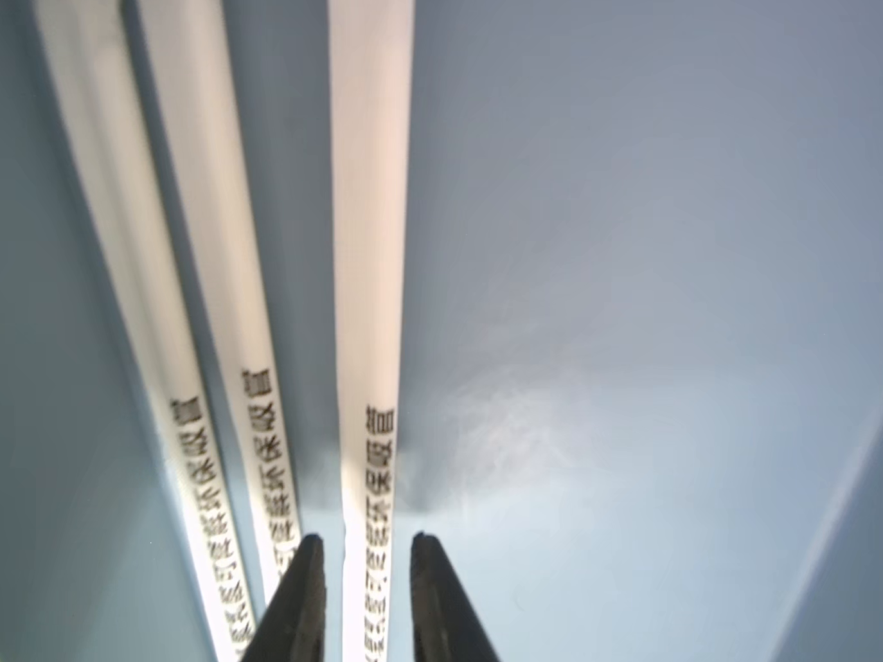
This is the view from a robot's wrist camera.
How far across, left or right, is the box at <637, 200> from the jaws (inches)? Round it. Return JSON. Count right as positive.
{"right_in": 2}

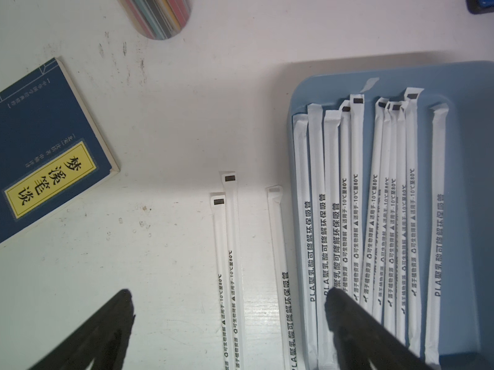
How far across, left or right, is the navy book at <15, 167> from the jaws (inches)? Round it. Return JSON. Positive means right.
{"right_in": -9}

